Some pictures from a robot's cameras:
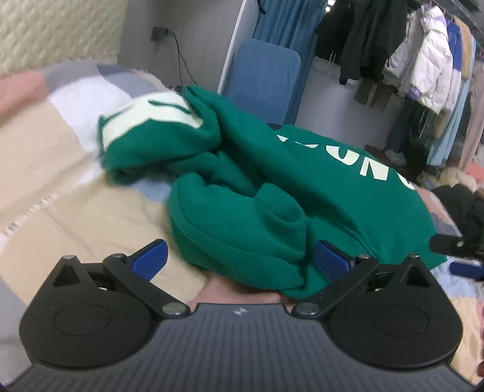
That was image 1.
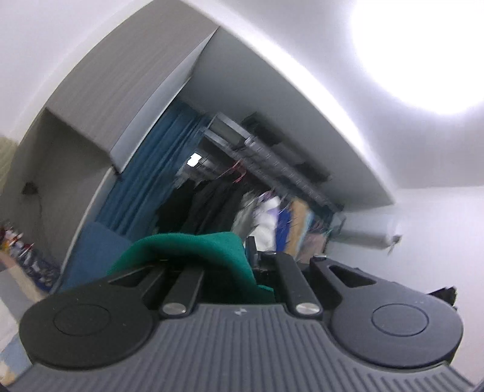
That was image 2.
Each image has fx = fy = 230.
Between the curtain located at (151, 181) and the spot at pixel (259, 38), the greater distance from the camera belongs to the curtain located at (151, 181).
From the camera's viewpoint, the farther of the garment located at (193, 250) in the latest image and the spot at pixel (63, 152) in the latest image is the spot at pixel (63, 152) in the latest image.
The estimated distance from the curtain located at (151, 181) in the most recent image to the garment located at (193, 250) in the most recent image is 234.4 cm.
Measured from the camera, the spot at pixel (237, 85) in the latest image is 184.0 cm away.
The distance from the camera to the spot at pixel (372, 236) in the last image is 220.6 cm.
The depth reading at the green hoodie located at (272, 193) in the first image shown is 23.0 cm.
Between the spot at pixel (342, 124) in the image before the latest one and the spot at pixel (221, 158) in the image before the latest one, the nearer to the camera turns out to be the spot at pixel (221, 158) in the image before the latest one.
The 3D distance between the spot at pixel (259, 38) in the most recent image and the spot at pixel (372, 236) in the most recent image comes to 227.0 cm.
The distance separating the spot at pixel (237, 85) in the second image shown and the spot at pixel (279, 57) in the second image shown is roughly 48.7 cm.
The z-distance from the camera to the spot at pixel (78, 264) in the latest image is 114.1 cm.
